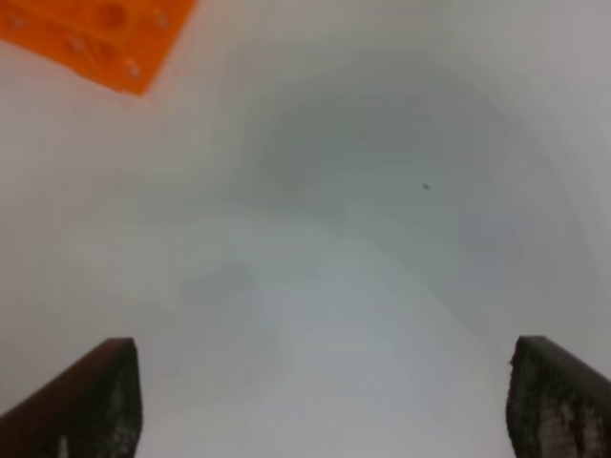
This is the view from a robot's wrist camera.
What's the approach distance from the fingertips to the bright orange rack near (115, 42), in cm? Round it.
21

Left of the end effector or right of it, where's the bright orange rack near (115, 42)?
left

